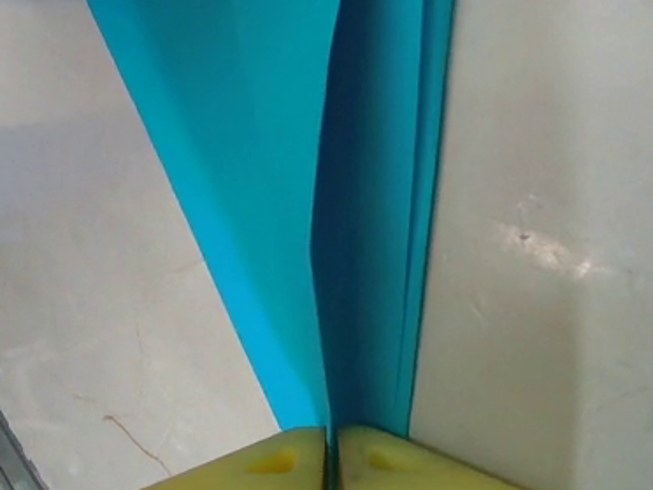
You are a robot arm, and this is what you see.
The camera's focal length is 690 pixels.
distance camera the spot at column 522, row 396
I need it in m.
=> About 0.074 m.
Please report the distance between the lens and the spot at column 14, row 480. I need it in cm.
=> About 27.2 cm.
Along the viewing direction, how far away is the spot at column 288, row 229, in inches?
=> About 3.7 in.
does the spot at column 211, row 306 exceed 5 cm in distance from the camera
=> Yes.
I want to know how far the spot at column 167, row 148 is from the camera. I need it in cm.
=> About 11.5 cm.
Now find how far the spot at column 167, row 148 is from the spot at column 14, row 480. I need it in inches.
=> About 8.4 in.
